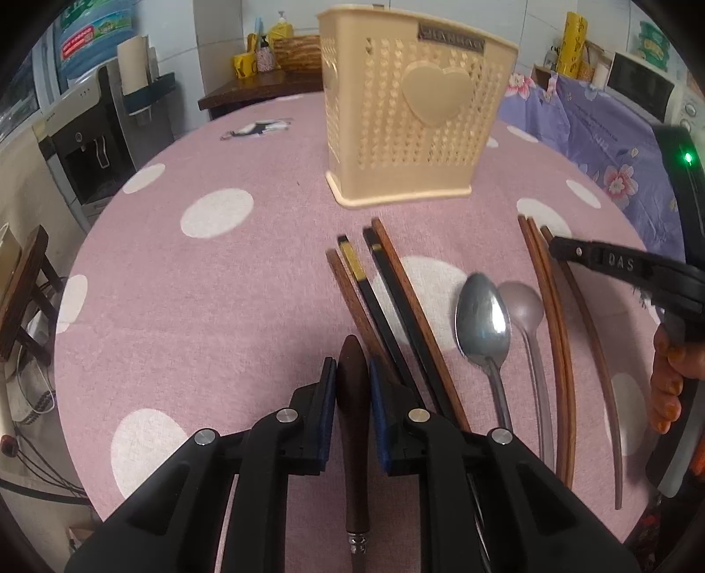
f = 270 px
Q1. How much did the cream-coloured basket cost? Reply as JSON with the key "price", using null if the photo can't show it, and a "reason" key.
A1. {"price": null, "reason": "The photo can't show what the basket cost."}

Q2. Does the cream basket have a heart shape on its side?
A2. Yes, it does.

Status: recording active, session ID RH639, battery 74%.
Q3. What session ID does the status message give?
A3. RH639

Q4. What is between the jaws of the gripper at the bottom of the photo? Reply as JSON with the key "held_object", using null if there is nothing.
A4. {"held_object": "a utensil with a dark brown handle"}

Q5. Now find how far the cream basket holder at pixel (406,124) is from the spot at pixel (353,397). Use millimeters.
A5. About 172mm

